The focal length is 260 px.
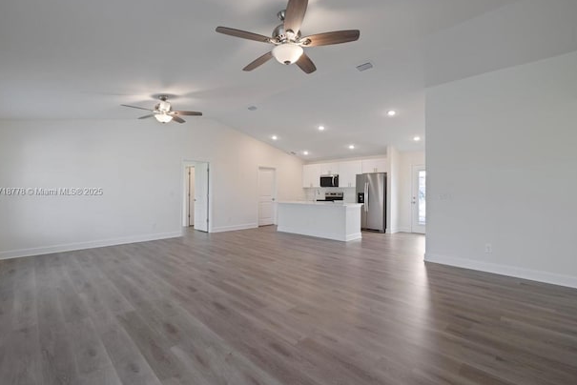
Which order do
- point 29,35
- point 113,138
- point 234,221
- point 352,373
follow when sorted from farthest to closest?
point 234,221 > point 113,138 > point 29,35 > point 352,373

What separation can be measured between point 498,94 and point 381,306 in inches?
141

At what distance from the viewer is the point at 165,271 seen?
4.06 m

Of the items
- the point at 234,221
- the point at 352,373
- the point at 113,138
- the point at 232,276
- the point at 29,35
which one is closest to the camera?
the point at 352,373

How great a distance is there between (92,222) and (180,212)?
1.95 metres

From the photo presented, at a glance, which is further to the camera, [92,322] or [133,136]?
[133,136]

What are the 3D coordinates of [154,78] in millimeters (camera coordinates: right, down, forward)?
(-1807, -1541, 3559)

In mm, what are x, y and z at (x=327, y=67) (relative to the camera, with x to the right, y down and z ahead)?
(588, -1892, 3997)

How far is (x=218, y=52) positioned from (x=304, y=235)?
5193 millimetres

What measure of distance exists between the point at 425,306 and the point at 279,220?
5.52 m

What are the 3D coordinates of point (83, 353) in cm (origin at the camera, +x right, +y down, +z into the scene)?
(-158, 124, 202)

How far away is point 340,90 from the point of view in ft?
16.3

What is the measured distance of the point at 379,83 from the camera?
14.9ft

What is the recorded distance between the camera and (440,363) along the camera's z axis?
1888mm

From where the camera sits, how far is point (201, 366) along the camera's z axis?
186cm

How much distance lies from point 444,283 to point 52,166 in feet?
23.7

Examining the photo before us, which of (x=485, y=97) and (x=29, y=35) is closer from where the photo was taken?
(x=29, y=35)

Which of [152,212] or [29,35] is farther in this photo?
[152,212]

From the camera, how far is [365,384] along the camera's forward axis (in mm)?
1681

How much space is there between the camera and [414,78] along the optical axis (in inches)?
169

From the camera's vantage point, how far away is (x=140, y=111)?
212 inches

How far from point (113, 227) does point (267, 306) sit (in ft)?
16.3

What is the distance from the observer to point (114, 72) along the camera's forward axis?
319cm
